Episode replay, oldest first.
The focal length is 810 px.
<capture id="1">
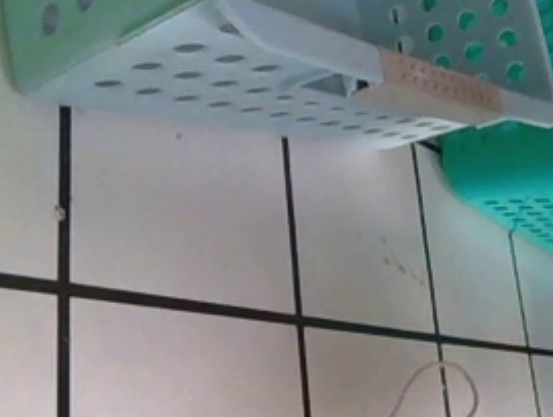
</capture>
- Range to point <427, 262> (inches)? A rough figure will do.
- 15 inches.
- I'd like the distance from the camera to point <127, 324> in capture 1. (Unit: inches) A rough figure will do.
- 9 inches.
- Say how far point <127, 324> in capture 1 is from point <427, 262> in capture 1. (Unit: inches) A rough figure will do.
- 7 inches.
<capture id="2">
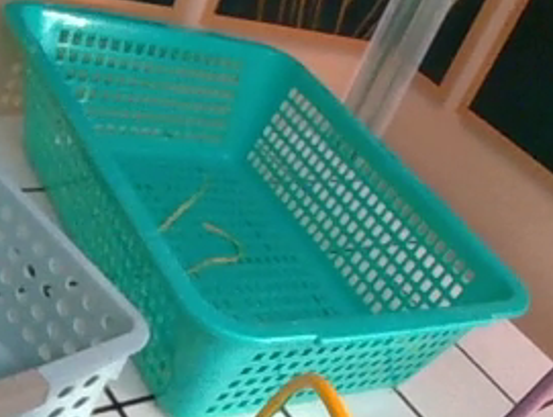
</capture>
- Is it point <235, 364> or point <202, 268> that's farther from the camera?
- Point <202, 268>.
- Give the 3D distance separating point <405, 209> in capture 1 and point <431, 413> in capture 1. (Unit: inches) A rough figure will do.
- 4 inches.
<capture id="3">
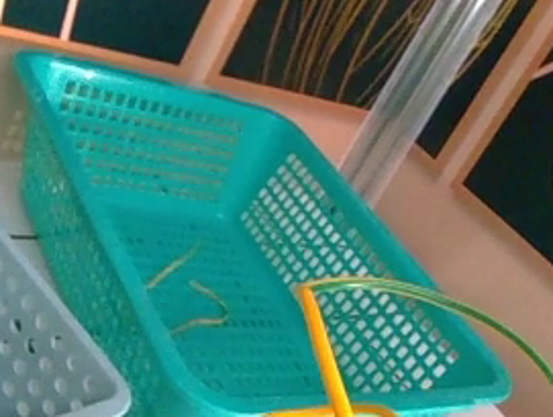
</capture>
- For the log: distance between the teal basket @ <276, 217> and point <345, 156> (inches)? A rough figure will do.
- 8 inches.
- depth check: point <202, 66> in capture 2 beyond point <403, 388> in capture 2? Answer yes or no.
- Yes.
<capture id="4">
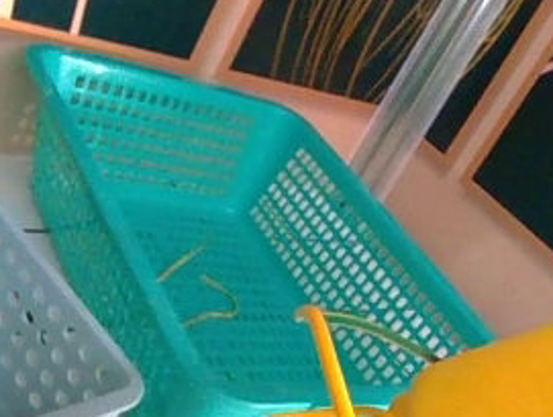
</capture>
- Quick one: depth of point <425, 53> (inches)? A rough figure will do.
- 33 inches.
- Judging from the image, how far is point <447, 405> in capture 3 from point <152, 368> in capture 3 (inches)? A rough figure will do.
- 7 inches.
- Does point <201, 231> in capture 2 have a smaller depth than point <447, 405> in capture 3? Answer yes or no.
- No.
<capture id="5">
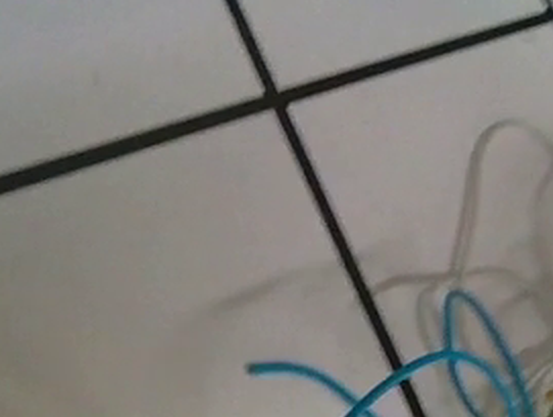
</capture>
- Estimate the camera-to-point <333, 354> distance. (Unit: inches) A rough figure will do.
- 7 inches.
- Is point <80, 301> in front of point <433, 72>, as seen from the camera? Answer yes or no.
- Yes.
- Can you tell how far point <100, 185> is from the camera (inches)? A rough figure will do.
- 6 inches.
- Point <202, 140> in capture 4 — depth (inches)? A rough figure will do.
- 27 inches.
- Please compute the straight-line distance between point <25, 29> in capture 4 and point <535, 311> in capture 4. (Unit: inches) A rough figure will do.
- 20 inches.
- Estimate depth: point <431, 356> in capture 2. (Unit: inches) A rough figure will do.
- 21 inches.
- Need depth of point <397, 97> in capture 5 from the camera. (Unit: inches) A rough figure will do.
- 8 inches.
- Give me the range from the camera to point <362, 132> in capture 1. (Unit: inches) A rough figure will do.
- 13 inches.
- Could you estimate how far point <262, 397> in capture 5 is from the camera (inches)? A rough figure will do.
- 6 inches.
